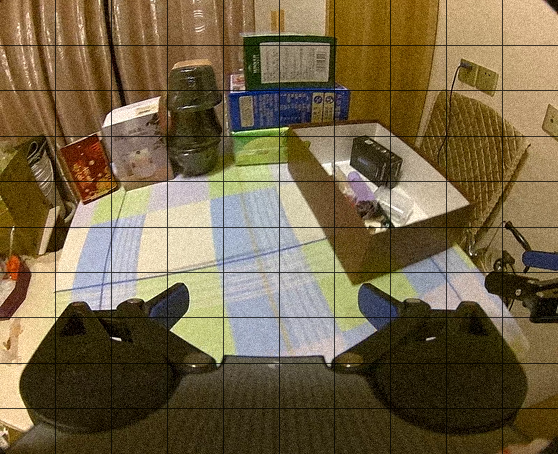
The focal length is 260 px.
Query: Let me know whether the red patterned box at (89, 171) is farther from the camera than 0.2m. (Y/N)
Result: Y
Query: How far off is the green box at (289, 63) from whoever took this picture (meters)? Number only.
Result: 0.471
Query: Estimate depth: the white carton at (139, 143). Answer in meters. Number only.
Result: 0.489
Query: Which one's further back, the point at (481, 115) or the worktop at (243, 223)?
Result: point at (481, 115)
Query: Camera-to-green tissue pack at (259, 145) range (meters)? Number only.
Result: 0.587
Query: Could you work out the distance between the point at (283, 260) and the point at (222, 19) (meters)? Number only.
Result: 1.323
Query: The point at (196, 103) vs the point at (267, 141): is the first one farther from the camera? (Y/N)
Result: N
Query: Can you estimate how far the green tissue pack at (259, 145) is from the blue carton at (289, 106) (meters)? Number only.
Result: 0.114
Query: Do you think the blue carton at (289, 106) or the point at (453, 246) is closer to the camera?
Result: point at (453, 246)
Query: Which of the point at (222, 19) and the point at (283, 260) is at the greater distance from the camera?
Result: point at (222, 19)
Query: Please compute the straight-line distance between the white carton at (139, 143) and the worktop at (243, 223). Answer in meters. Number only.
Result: 0.292
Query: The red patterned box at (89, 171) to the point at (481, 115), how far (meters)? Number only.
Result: 1.147
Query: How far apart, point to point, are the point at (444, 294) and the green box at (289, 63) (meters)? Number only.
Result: 0.534
